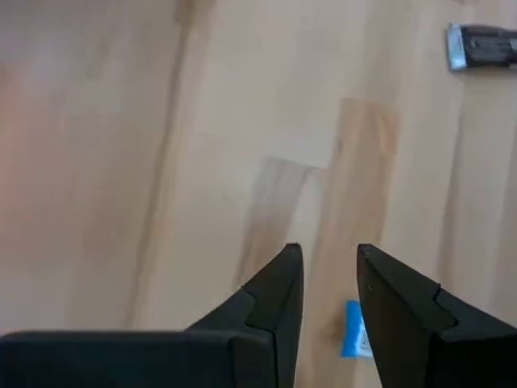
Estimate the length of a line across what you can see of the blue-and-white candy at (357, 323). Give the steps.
Physical span ≈ 3.4 cm
Edges: (357, 301), (357, 357)
Span in the image = 357 − 301 = 56 px
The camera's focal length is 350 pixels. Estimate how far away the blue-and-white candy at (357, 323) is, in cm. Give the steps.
Depth = focal length × physical span ÷ span in the image = 350 × 3.4 ÷ 56 = 21.2 cm
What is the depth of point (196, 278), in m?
0.201
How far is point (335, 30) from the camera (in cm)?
22.4
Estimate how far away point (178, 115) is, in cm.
20.1
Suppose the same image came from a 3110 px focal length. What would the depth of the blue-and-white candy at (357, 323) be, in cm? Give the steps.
Depth = focal length × physical span ÷ span in the image = 3110 × 3.4 ÷ 56 = 188.8 cm
